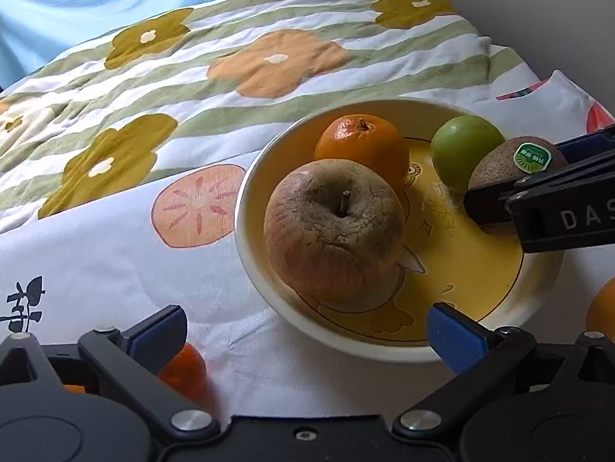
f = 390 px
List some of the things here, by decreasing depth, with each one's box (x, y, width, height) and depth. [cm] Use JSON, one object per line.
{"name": "orange tangerine", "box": [314, 114, 95, 76], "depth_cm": 22.5}
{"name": "yellow bowl", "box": [235, 97, 327, 266], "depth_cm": 22.4}
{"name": "green lime", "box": [431, 115, 74, 79], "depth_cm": 22.2}
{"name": "orange tangerine", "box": [157, 343, 51, 57], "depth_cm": 17.9}
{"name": "brown apple", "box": [264, 159, 141, 141], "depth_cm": 17.3}

